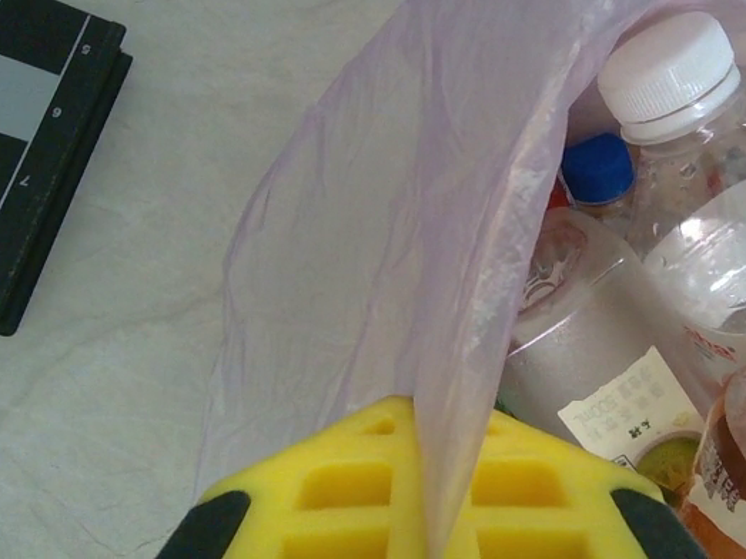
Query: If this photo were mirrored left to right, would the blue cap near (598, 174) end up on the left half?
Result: yes
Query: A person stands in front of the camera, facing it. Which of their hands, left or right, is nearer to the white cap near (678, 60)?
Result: left
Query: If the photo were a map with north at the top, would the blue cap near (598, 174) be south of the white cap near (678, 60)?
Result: yes
